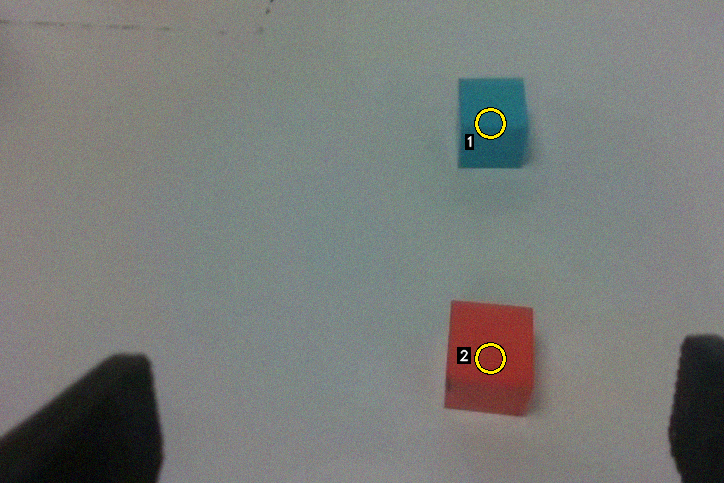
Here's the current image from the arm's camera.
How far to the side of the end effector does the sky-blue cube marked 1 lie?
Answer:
Right by 6.8 cm.
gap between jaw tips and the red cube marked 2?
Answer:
22.1 cm.
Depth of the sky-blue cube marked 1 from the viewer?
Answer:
42.5 cm.
